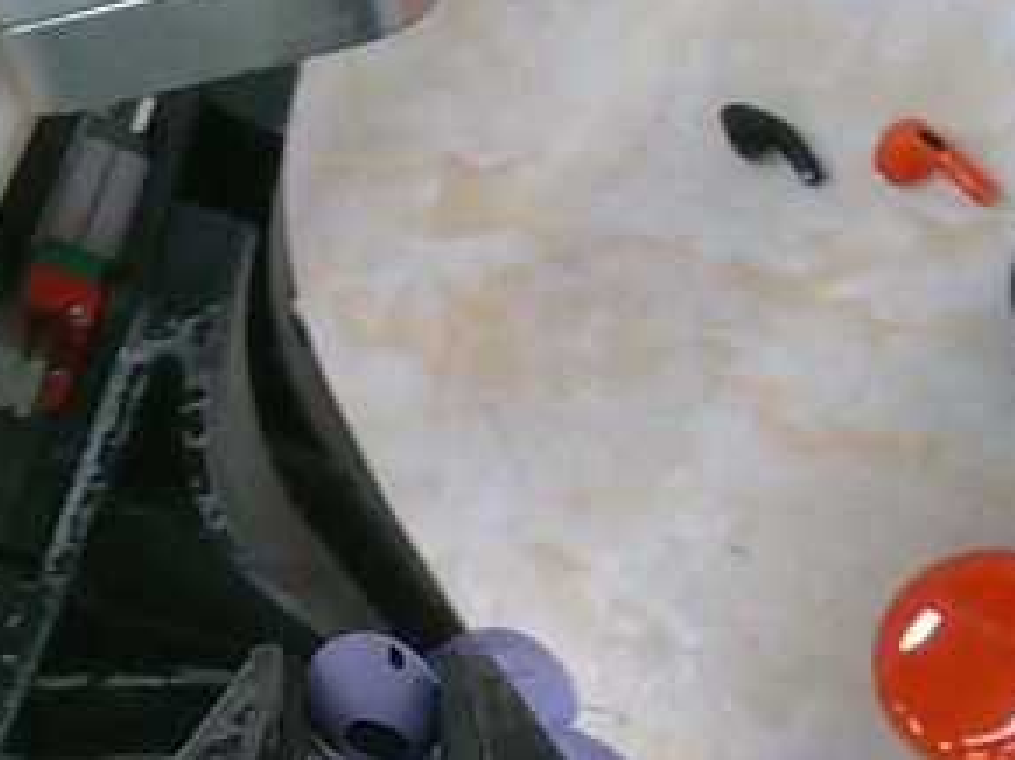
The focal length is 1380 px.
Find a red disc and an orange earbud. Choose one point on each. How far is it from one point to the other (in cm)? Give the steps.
Red disc: pixel (995, 653), depth ≈ 28.1 cm
Orange earbud: pixel (908, 152), depth ≈ 33.6 cm
Difference in the image plane ≈ 11.7 cm
Depth difference = 33.6 - 28.1 = 5.5 cm
Total distance = √(difference in the image plane² + depth difference²) = √(11.7² + 5.5²) = 12.9 cm
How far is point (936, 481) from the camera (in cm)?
31.8
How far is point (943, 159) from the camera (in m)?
0.330
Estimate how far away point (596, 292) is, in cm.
38.9
